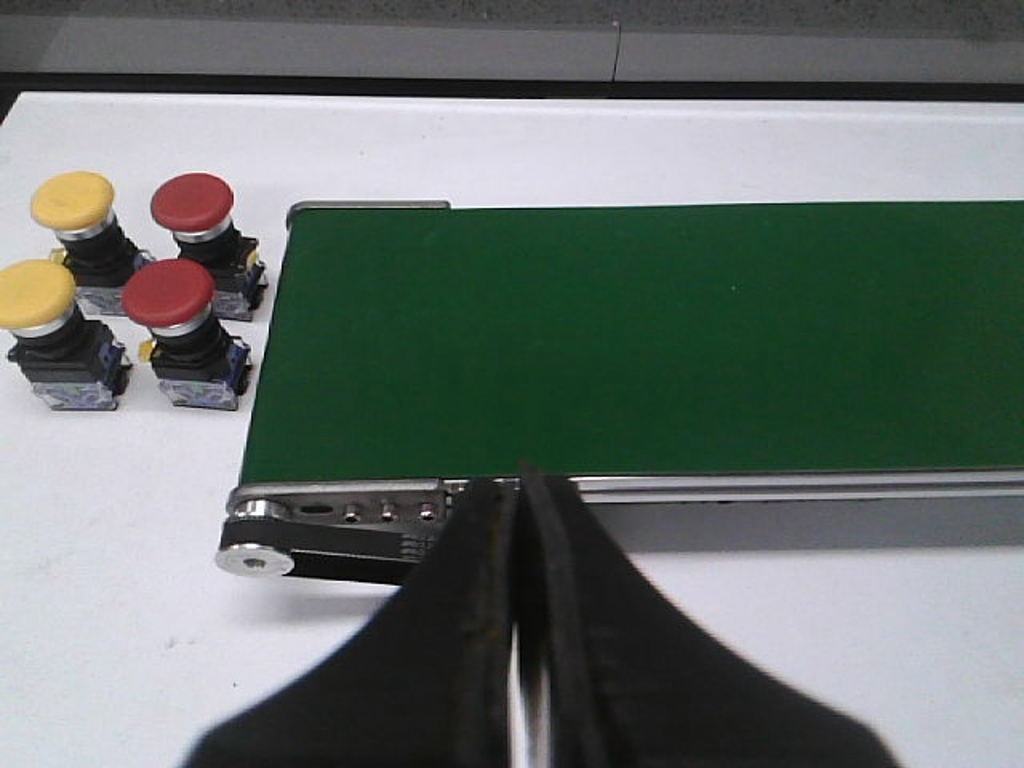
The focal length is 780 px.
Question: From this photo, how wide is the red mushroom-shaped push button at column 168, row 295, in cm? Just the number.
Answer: 4

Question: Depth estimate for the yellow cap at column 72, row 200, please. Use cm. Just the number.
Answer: 38

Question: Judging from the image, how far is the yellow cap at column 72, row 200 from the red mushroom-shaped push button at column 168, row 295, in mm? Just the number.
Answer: 85

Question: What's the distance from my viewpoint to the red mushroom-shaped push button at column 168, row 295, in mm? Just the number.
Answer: 342

